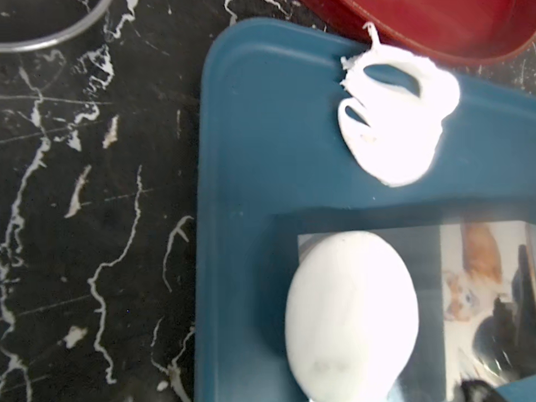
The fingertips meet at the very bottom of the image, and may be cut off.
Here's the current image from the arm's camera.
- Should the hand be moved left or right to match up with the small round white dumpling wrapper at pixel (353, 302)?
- right
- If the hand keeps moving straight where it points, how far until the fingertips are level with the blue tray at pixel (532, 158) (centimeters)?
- 18.5 cm
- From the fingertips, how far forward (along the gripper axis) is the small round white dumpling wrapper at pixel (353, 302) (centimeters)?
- 3.7 cm
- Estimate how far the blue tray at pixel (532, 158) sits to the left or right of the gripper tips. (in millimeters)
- right 163 mm
